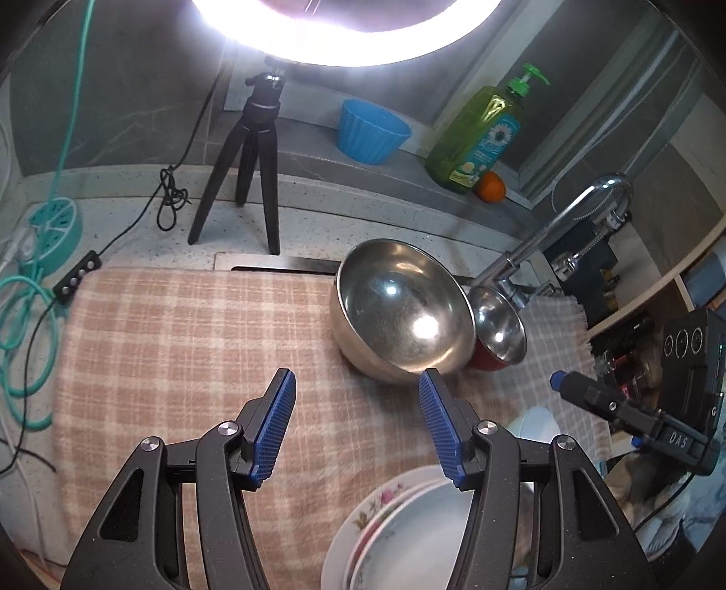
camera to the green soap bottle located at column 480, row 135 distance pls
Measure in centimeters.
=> 35.2 centimetres.
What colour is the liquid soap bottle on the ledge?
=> The bottle on the ledge is green.
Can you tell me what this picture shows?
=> It shows a gripper over a kitchen counter covered with a checked cloth, with metal bowls, stacked plates, a faucet, a tripod and a few items on a ledge.
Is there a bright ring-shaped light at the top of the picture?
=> Yes, a glowing ring-shaped light is at the top of the picture.
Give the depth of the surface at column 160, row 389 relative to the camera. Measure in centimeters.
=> 17.6 centimetres.
